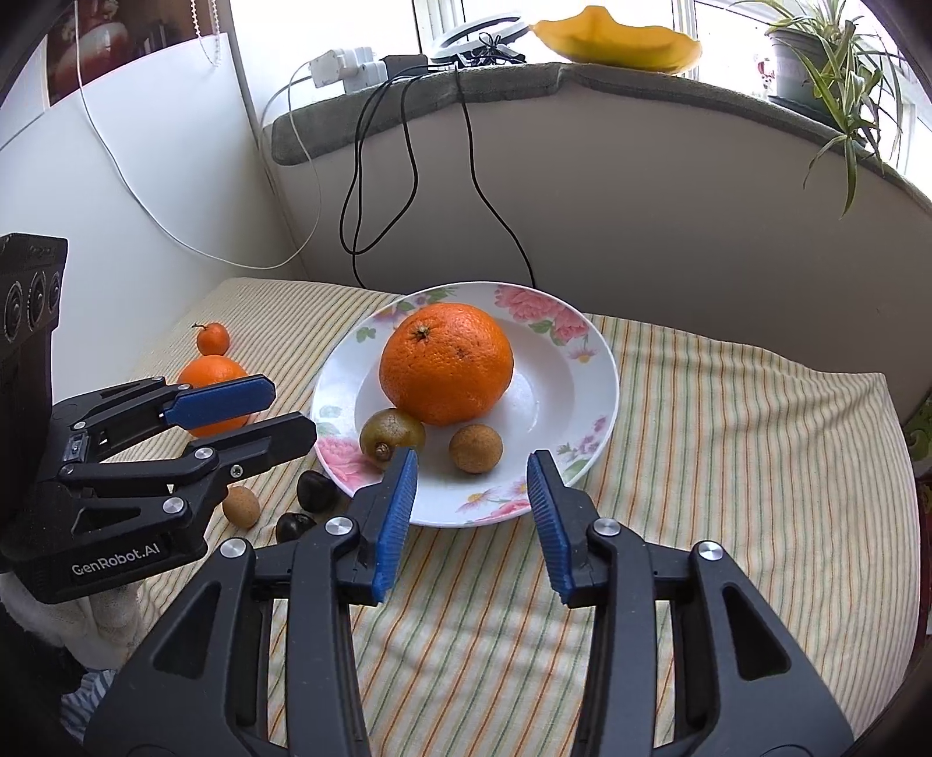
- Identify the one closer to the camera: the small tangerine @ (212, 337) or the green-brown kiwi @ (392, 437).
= green-brown kiwi
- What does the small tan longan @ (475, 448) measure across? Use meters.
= 0.028
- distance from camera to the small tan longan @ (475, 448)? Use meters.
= 0.175
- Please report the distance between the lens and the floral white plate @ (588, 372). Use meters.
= 0.200
